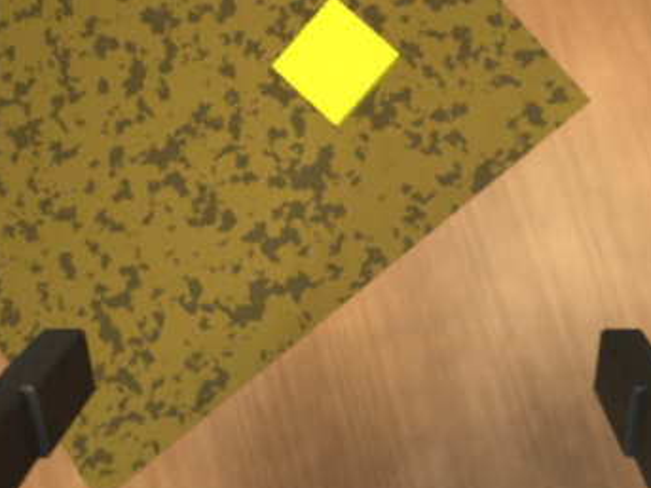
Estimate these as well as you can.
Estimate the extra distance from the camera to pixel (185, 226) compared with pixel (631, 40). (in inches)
Pixel (185, 226) sits deeper in the scene than pixel (631, 40), by 2.8 inches.

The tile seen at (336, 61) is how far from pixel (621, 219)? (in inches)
The estimated distance from the tile seen at (336, 61) to pixel (621, 219) is 7.1 inches.

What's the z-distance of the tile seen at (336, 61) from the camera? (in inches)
From the lens, the tile seen at (336, 61) is about 15.6 inches away.

